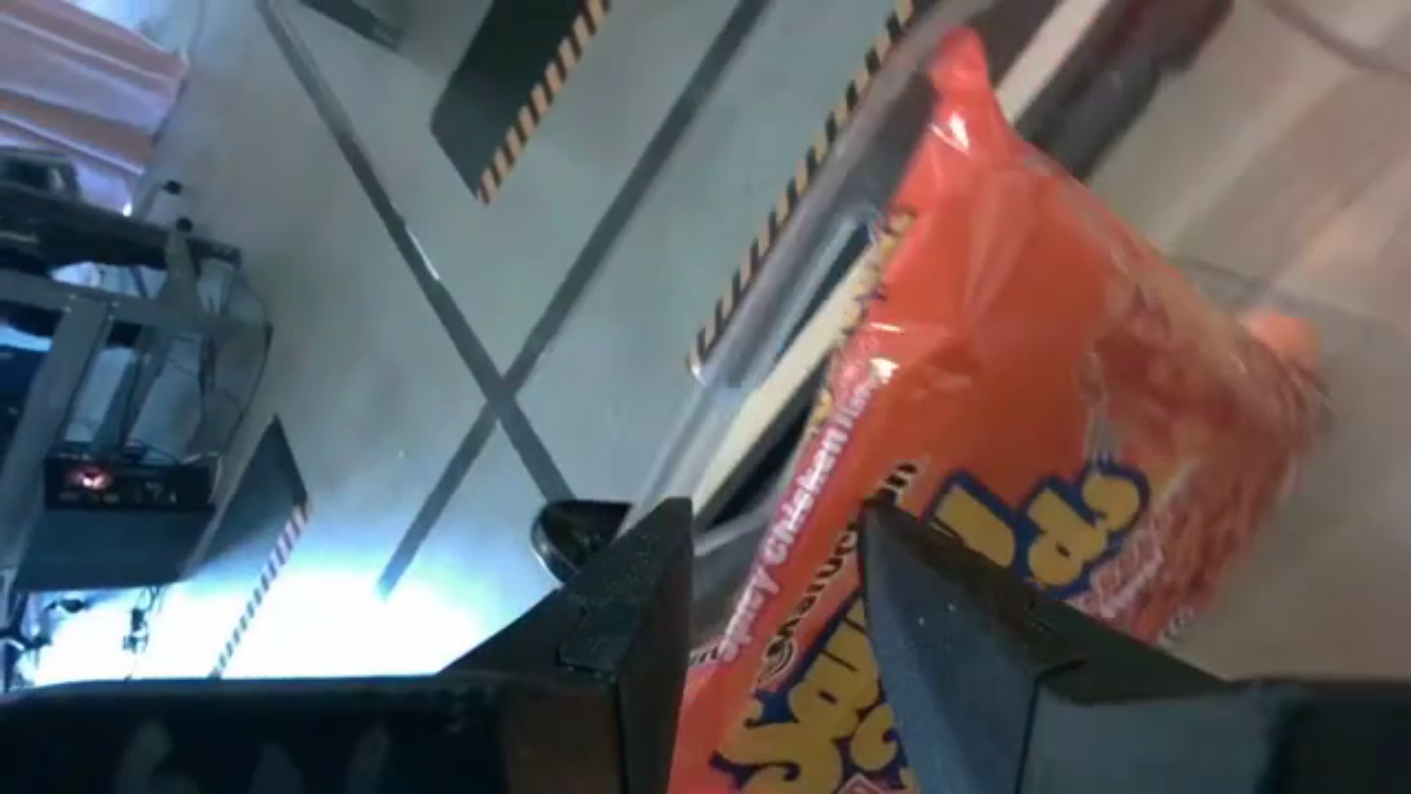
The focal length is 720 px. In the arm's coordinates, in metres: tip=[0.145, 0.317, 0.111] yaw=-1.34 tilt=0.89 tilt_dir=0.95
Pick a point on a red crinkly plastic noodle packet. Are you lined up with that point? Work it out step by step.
Red crinkly plastic noodle packet: at (1074, 417)
Where the gripper would land if it went straight down: (793, 530)
Gap right in the image: about 0.036 m
Gap up in the image: about 0.019 m
Image right, in the arm's axes = (cos(yaw), sin(yaw)) = (cos(-1.34), sin(-1.34)) = (0.229, -0.973)
Image up, in the arm's axes = (-sin(yaw), cos(yaw)) = (0.973, 0.229)
Move = gap right * image right + gap up * image up = 0.036 * (0.229, -0.973) + 0.019 * (0.973, 0.229) = (0.027, -0.031) m
New position = tip + move = (0.145, 0.317) + (0.027, -0.031) = (0.172, 0.286) m
Distance to move = sqrt(0.027^2 + (-0.031)^2) = 0.041 m
Lined up (within 0.02 m)? 0.041 >= 0.02, so no
